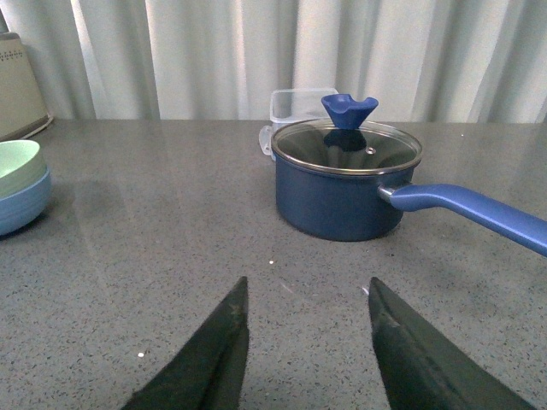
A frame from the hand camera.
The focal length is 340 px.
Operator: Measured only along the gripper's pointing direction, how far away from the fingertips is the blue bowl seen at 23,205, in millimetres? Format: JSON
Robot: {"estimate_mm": 238}
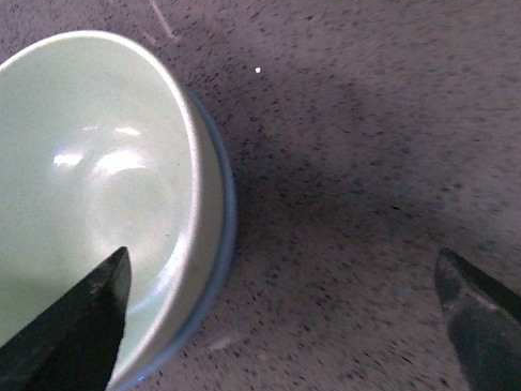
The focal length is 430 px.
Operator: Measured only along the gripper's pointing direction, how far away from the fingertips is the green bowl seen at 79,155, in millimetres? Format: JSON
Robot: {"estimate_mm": 113}
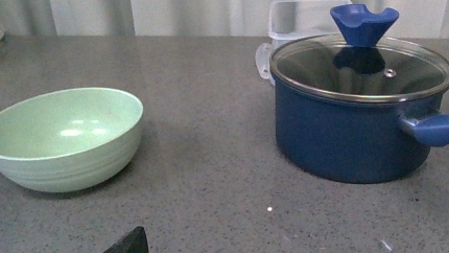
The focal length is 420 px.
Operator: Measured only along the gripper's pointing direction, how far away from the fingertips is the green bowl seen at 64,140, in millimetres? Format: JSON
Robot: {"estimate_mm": 288}
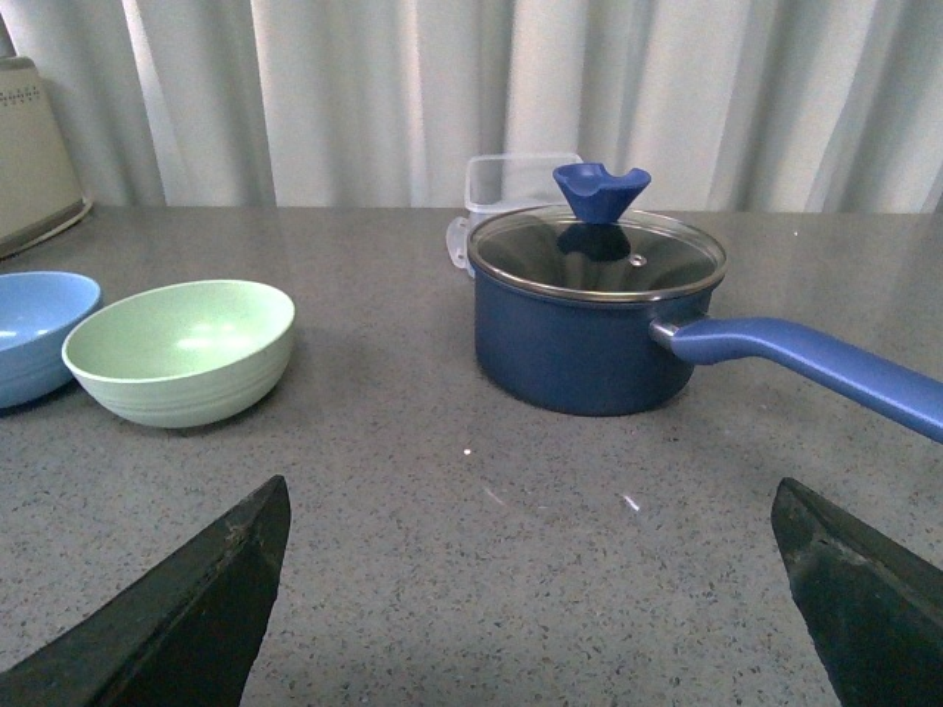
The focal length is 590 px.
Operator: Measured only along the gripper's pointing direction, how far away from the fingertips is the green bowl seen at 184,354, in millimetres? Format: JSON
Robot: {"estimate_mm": 291}
